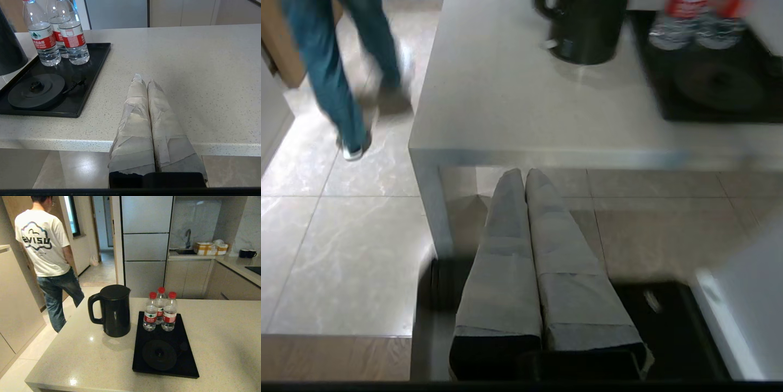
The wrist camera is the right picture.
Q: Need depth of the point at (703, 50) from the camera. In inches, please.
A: 29.1 in
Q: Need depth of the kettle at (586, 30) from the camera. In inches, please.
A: 25.7 in
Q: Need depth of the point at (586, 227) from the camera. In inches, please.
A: 60.3 in
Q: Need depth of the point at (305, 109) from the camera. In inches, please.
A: 74.5 in
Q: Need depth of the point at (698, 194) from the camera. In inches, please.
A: 65.9 in
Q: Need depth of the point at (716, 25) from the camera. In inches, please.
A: 28.5 in
